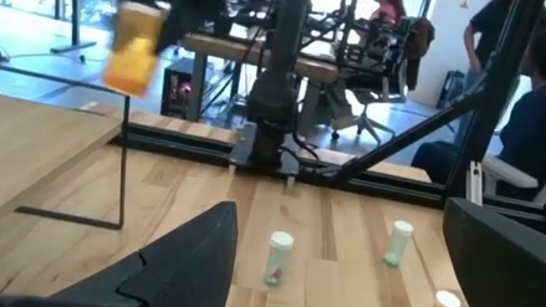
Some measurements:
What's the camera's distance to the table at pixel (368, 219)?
Depth: 66 cm.
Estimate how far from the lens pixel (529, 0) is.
Looks like 62 cm.
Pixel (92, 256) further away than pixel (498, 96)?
no
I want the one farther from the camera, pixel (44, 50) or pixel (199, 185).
pixel (44, 50)
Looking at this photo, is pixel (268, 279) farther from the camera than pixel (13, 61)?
no
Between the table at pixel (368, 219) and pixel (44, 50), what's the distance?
415 cm
